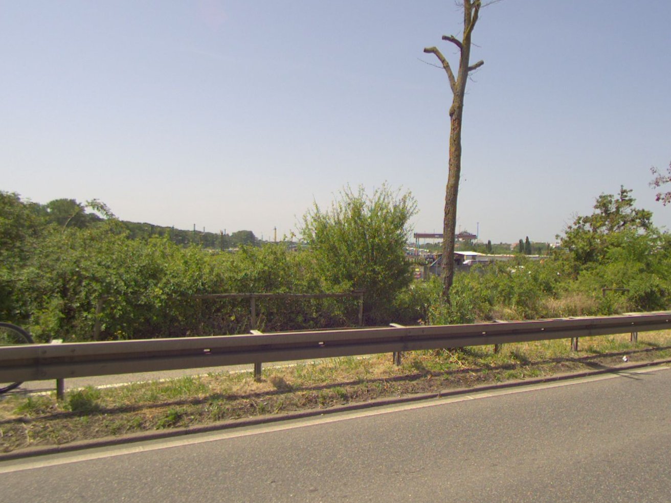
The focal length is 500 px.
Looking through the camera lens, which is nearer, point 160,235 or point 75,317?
point 75,317

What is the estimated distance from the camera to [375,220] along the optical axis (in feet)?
35.4

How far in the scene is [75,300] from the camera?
7.48 metres

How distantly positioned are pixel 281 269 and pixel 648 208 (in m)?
28.3

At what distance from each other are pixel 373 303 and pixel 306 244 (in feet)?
6.22

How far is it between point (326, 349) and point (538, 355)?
3.88 metres

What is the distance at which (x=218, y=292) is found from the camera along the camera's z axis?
333 inches

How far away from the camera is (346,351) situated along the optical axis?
233 inches

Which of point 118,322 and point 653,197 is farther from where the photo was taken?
point 653,197

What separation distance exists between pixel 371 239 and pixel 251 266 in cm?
266

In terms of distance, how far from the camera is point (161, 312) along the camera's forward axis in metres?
8.42

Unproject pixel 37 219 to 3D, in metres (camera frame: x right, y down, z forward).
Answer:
(-5.13, -0.53, 8.72)

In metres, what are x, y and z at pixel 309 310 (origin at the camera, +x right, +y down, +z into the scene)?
(-0.51, 1.11, 9.91)

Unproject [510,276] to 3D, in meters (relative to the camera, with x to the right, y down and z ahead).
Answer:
(4.94, 0.68, 14.16)

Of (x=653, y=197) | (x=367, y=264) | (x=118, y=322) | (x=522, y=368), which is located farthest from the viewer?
(x=653, y=197)

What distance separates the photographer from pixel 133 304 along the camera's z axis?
308 inches

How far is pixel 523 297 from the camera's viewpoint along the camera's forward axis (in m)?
14.2

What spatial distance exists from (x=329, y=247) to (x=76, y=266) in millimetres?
4858

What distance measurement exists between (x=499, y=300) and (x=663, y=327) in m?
4.78

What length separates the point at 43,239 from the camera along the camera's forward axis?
833cm

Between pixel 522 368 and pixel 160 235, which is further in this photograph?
pixel 160 235

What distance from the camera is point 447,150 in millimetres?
7611

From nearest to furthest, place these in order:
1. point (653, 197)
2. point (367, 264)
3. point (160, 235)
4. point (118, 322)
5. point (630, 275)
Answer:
point (118, 322) → point (160, 235) → point (367, 264) → point (653, 197) → point (630, 275)
